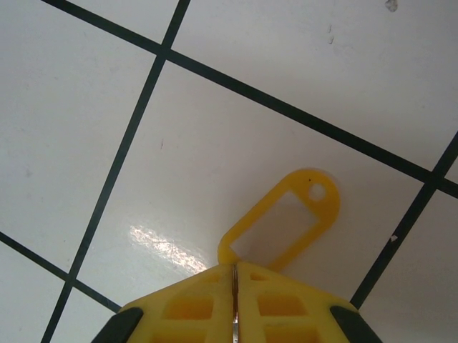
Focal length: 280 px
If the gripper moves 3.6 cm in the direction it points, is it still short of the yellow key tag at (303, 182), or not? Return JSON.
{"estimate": false}
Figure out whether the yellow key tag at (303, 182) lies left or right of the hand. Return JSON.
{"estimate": "right"}
